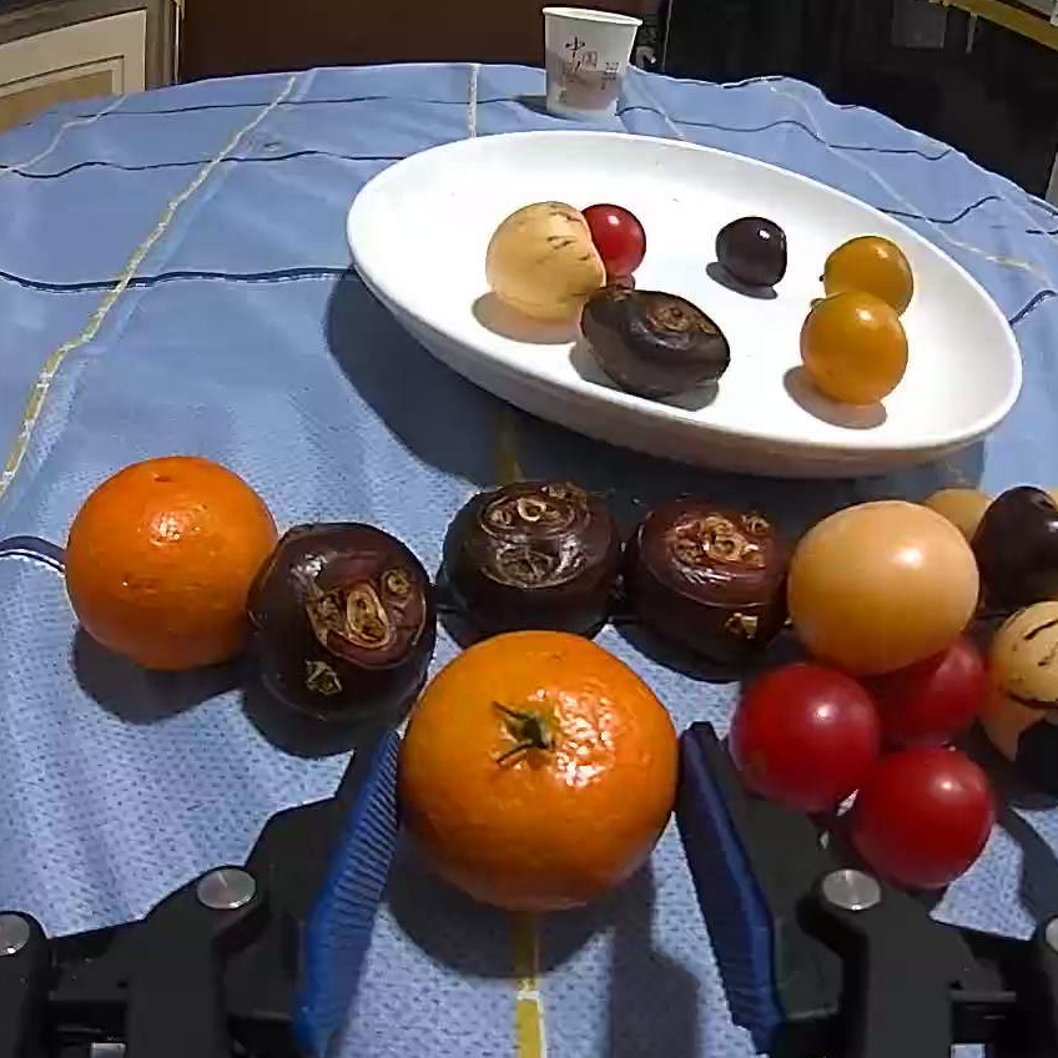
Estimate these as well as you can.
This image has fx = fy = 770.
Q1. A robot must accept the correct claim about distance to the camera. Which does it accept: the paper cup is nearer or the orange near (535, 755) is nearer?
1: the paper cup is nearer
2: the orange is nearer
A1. 2

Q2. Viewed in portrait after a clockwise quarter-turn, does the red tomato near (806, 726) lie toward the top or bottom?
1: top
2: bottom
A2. 2

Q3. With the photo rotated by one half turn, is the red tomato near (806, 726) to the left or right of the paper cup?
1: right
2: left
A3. 2

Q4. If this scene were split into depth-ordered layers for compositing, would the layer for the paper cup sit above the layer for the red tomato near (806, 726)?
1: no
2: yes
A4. 1

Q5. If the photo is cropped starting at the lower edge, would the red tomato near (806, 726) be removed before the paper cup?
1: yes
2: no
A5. 1

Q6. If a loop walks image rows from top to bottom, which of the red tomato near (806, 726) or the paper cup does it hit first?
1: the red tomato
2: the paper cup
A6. 2

